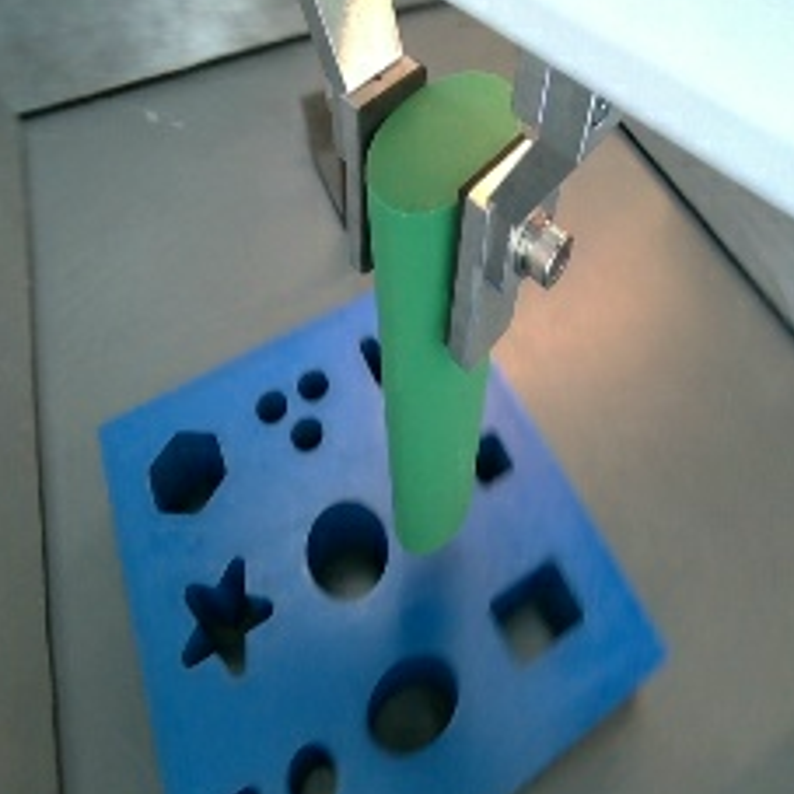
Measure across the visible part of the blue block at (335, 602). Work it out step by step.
Physical size ≈ 22.8 cm
Edges: (147, 697), (569, 486)
Size in pixels = √((569 - 147)² + (697 - 486)²) = 472 px
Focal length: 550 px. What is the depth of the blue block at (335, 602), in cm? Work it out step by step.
Distance = focal length × physical size / size in pixels = 550 × 22.8 / 472 = 26.6 cm
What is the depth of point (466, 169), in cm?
12.4
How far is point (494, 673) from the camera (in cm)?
26.0
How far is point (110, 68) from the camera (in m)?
0.544
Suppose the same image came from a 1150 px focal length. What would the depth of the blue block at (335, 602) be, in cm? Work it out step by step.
Distance = focal length × physical size / size in pixels = 1150 × 22.8 / 472 = 55.6 cm
